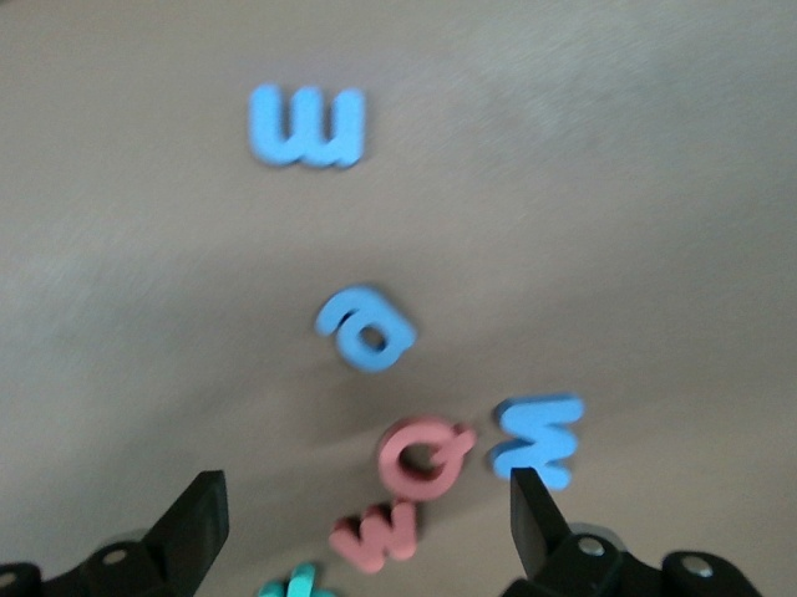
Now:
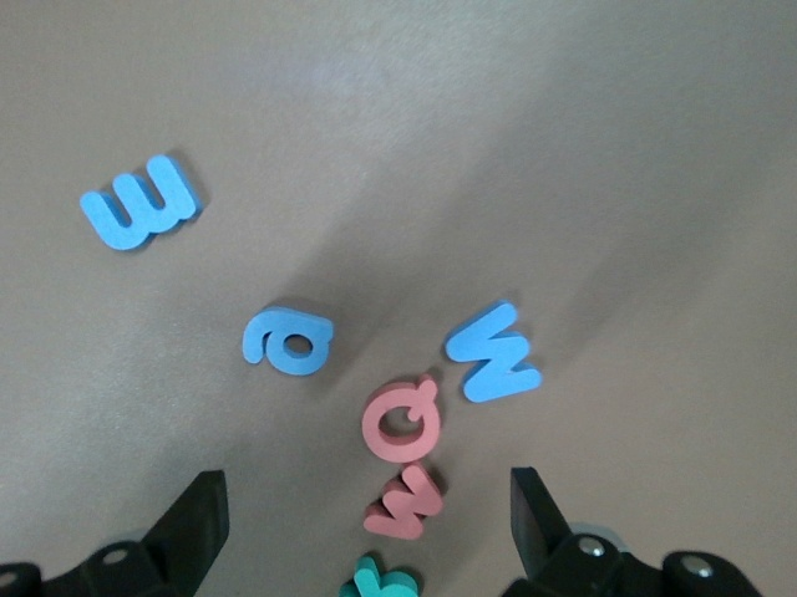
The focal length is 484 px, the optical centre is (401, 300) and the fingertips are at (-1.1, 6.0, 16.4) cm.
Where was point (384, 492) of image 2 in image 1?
[366, 515]
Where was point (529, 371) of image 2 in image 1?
[561, 471]
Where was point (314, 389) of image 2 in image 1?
[359, 388]
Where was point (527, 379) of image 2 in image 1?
[555, 478]
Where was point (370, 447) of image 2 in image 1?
[379, 467]
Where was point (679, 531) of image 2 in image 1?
out of view
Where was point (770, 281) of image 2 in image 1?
out of view
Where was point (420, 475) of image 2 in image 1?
[408, 515]
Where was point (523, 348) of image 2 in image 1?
[568, 447]
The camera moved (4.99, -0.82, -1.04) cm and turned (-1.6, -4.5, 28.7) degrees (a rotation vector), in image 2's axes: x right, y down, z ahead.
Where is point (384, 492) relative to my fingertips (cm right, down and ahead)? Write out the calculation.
Match in image 1: (366, 515)
Lens distortion: small
Without the rotation = (366, 515) rotated by (1.6, 4.5, -28.7) degrees = (506, 482)
Shift in x = 506 - 384 = 122 px
Pixels from centre = 506 - 401 = 105 px
Depth = (focal length * move right - pixels from centre * move ahead) / shift = (484 * 4.99 - 105 * (-1.04)) / 122 = (2415.16 - (-109.2)) / 122 = 2524.36 / 122 = 20.7 cm
Right of the camera = (x - centre x) * depth / focal length = (384 - 401) * 20.7 / 484 = -0.7 cm
Down from the camera = (y - centre y) * depth / focal length = (492 - 300) * 20.7 / 484 = 8.2 cm
Offset = (right, down, depth) - fingertips = (-0.7, 8.2, 20.7) - (-1.1, 6.0, 16.4) = (0.4, 2.2, 4.3) cm
Between the fingers? no
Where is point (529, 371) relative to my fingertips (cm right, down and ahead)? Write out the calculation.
Match in image 1: (561, 471)
Lens distortion: small
Without the rotation = (561, 471) rotated by (1.6, 4.5, -28.7) degrees = (663, 353)
Shift in x = 663 - 529 = 134 px
Pixels from centre = 663 - 401 = 262 px
Depth = (focal length * move right - pixels from centre * move ahead) / shift = (484 * 4.99 - 262 * (-1.04)) / 134 = (2415.16 - (-272.48)) / 134 = 2687.64 / 134 = 20.1 cm
Right of the camera = (x - centre x) * depth / focal length = (529 - 401) * 20.1 / 484 = 5.3 cm
Down from the camera = (y - centre y) * depth / focal length = (371 - 300) * 20.1 / 484 = 2.9 cm
Offset = (right, down, depth) - fingertips = (5.3, 2.9, 20.1) - (-1.1, 6.0, 16.4) = (6.4, -3.1, 3.7) cm
Between the fingers? no
